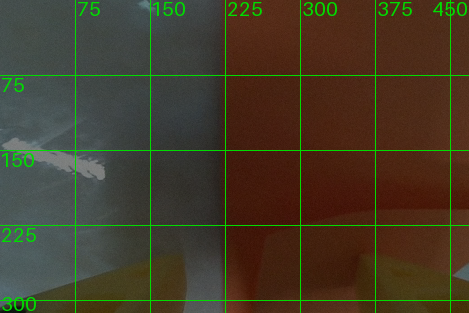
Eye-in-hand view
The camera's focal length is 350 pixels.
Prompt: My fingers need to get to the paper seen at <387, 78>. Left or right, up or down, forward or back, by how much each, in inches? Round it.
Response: right 1, up 2, forward 1

